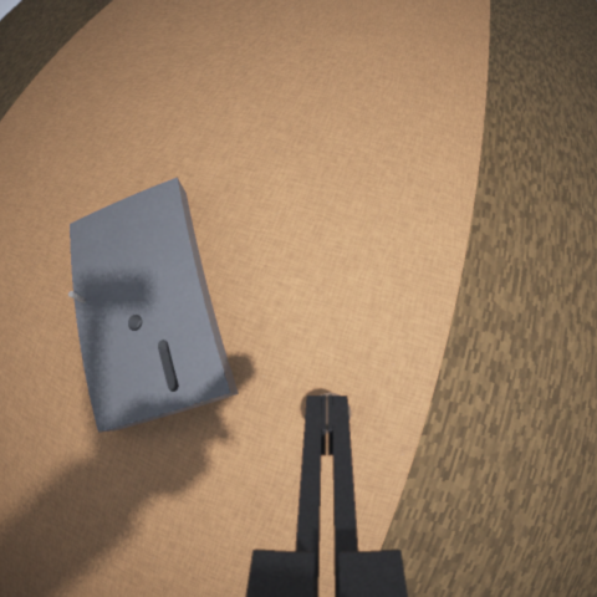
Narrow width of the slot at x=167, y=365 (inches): 0.4
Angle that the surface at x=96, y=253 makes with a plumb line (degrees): 90
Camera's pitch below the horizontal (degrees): 74
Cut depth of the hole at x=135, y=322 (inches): 0.6
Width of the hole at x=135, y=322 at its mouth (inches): 0.5
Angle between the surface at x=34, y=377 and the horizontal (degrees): 0
